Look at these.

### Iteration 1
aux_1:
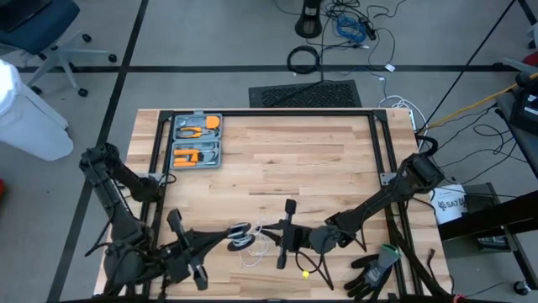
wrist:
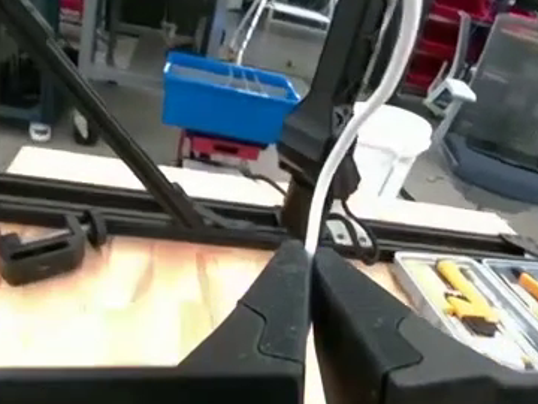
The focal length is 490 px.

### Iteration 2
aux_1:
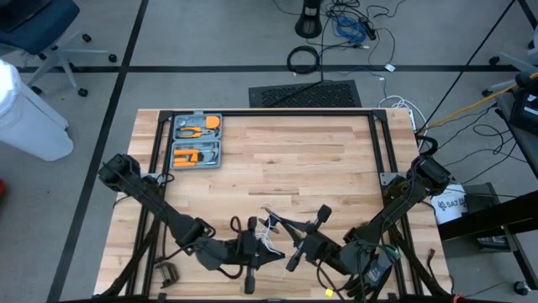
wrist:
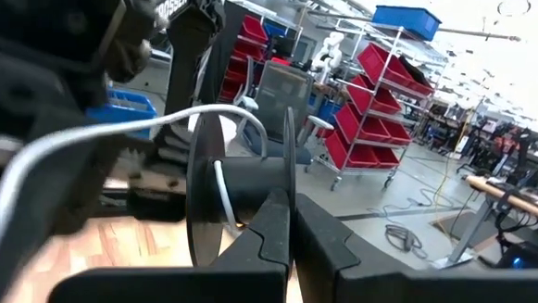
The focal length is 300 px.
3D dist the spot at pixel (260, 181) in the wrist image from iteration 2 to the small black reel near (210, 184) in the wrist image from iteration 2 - 0.02 meters.
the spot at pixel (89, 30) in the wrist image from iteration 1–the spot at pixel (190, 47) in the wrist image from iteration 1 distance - 0.85 meters.
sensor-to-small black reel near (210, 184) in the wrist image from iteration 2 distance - 0.12 meters.
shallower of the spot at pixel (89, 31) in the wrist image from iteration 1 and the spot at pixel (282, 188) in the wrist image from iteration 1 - The spot at pixel (282, 188) in the wrist image from iteration 1.
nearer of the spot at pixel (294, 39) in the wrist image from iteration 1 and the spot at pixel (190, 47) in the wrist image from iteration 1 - The spot at pixel (190, 47) in the wrist image from iteration 1.
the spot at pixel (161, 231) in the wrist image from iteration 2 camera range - 0.56 meters.
